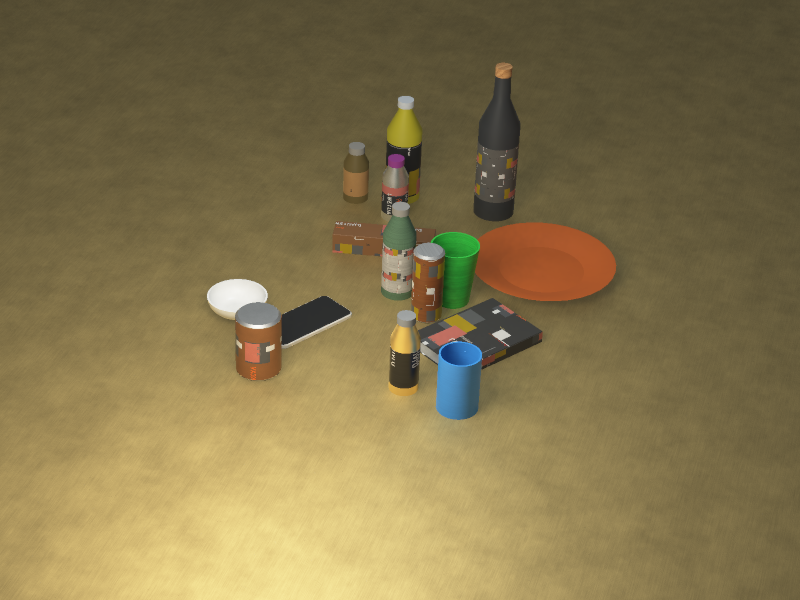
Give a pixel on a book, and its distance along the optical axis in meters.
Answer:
(482, 332), 3.094 meters

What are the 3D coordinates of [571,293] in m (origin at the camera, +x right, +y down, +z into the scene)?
(0.299, -0.011, 3.222)

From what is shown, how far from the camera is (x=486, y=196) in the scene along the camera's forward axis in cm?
341.4

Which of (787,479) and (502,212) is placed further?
(502,212)

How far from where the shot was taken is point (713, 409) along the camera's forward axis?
297.2 cm

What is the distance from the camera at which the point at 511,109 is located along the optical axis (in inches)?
131.41

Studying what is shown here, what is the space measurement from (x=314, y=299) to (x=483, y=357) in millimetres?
336

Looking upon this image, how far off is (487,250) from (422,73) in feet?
2.422

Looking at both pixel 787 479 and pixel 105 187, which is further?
pixel 105 187

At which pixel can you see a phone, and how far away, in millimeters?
(311, 320), 3129 millimeters

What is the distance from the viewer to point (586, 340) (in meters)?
3.123

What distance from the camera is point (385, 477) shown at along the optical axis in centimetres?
279.8

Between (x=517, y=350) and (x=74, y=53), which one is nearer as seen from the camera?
(x=517, y=350)

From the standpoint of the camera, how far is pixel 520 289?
3.236 meters

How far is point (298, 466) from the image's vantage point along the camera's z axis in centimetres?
281.3

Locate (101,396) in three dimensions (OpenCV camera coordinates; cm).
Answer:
(-47.6, 15.4, 294.3)

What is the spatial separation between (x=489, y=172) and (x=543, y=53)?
742mm

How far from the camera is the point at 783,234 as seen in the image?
11.277ft

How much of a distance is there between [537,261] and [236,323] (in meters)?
0.637
